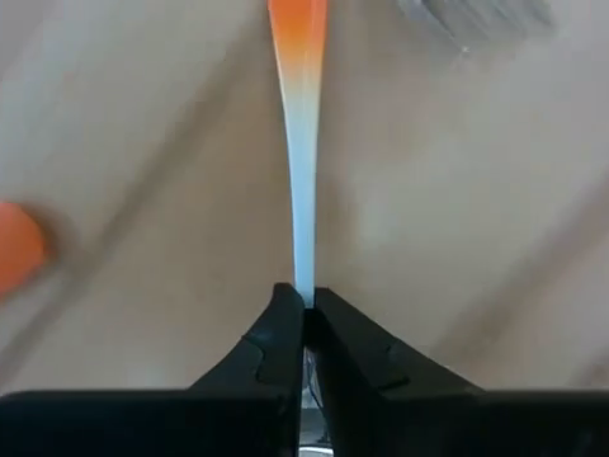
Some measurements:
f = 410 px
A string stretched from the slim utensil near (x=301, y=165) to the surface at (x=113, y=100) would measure 48 millimeters.
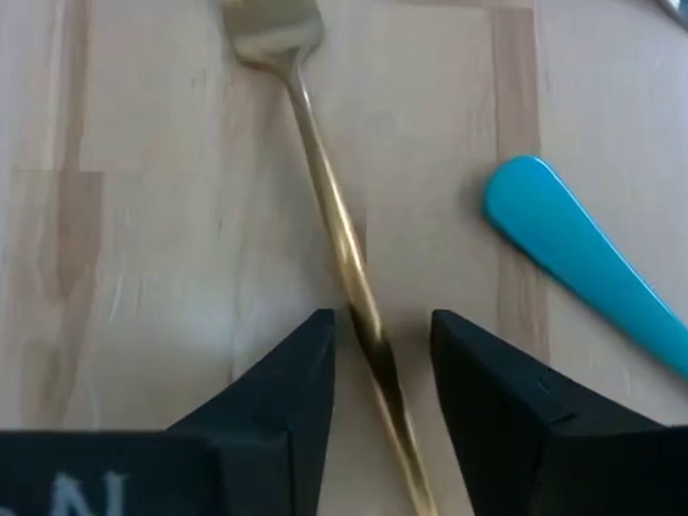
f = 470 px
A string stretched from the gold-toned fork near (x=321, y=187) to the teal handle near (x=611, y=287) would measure 66 millimeters.
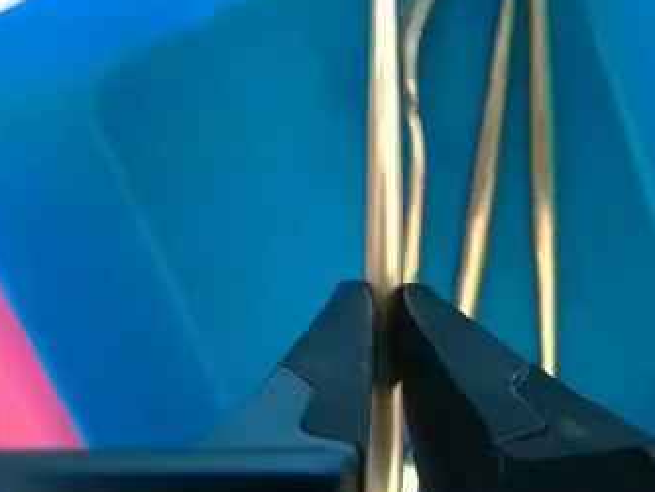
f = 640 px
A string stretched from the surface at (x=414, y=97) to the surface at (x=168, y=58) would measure 84 millimeters.
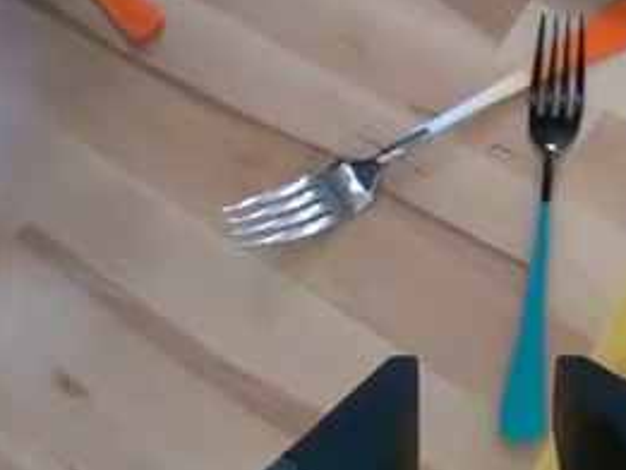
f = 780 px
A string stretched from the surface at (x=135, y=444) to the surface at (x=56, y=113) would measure 166 millimeters.
